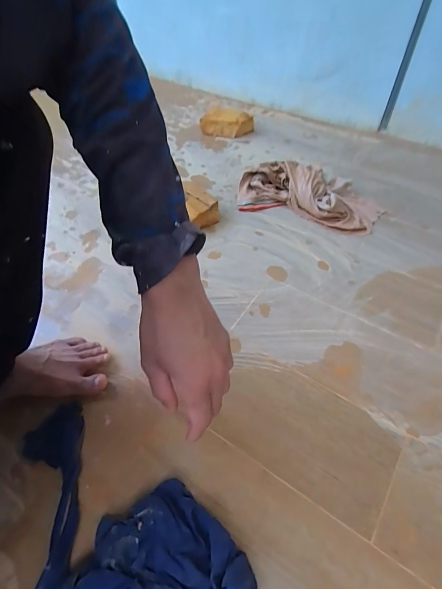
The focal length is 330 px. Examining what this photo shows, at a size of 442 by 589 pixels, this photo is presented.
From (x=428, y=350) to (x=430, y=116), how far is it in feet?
2.297

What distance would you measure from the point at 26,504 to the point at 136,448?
0.484 feet

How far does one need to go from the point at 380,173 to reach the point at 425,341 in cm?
50.4

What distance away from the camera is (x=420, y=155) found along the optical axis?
35.64 inches

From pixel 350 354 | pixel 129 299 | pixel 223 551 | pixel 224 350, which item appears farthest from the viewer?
pixel 129 299

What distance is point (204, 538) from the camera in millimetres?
375

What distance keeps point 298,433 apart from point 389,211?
1.859 ft

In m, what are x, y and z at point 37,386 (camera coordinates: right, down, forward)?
(-0.272, 0.137, 0.484)

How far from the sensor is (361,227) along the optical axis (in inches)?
28.39

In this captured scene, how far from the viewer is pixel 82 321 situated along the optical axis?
1.962 feet

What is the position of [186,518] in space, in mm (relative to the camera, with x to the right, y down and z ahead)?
(-41, 265, 387)

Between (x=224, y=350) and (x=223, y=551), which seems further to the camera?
(x=223, y=551)

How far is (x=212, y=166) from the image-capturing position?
0.907 metres

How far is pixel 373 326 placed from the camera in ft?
1.886

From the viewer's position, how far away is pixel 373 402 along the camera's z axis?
48.9 centimetres

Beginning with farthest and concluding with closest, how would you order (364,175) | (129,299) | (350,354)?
(364,175), (129,299), (350,354)

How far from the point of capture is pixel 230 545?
36.9 cm

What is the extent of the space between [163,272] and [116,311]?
1.261 feet

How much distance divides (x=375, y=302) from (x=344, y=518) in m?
0.353

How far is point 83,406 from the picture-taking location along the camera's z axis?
1.639ft

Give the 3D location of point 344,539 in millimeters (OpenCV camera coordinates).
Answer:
(146, 289, 386)

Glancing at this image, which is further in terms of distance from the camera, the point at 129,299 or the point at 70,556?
the point at 129,299

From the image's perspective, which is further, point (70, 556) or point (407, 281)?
point (407, 281)
